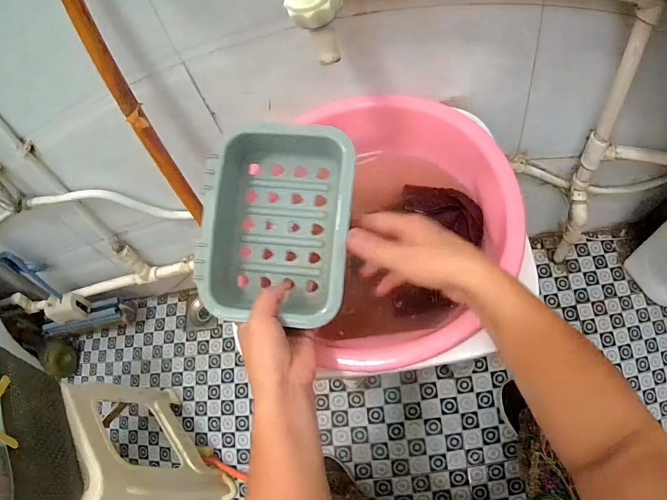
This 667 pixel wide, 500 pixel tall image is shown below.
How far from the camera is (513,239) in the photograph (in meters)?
0.382

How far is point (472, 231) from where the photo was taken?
44.1cm

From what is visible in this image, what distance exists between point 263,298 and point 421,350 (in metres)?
0.163

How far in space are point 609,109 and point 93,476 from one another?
95.5cm

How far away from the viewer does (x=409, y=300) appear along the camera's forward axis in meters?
0.432

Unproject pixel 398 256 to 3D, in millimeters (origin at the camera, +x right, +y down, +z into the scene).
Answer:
(52, 5, 308)

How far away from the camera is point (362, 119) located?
52.5 cm

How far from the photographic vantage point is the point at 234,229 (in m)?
0.385

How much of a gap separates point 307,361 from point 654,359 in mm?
789

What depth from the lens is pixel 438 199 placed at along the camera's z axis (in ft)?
1.538

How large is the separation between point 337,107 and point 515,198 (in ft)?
0.872

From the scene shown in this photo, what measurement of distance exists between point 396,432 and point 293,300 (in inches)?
18.64

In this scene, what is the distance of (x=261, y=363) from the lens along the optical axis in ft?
0.967

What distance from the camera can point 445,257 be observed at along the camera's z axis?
296 millimetres

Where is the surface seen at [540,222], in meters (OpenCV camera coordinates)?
(0.463, -0.071, 0.799)

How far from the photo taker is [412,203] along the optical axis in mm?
486

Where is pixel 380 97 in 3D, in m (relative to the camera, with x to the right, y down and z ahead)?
(0.056, -0.203, 0.489)
